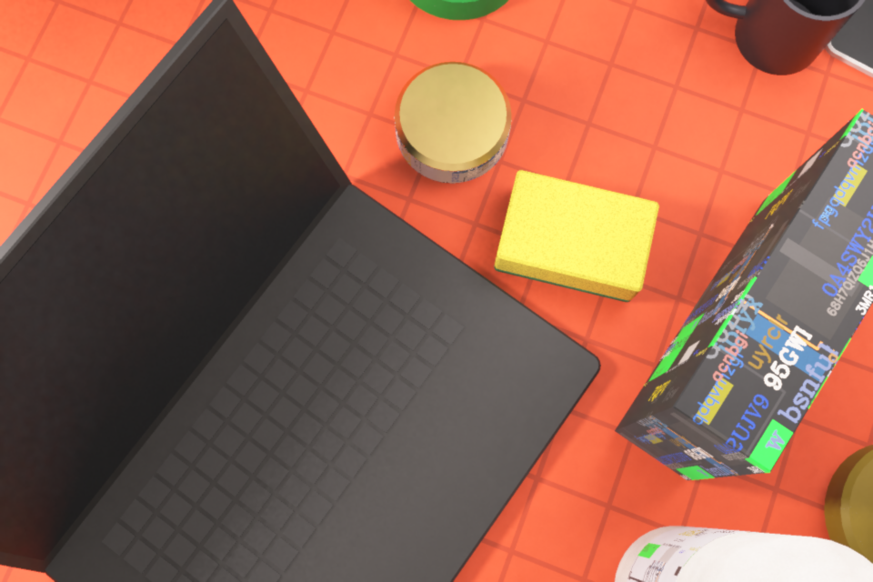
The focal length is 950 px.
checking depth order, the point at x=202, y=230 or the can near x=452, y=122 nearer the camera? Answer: For the point at x=202, y=230 versus the can near x=452, y=122, closer to the camera is the point at x=202, y=230.
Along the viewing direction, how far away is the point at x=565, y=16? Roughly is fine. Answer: The point at x=565, y=16 is at a depth of 74 centimeters.
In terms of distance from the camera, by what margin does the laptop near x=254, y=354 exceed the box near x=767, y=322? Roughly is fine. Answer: The difference in camera distance, the laptop near x=254, y=354 minus the box near x=767, y=322, is 15 centimeters.
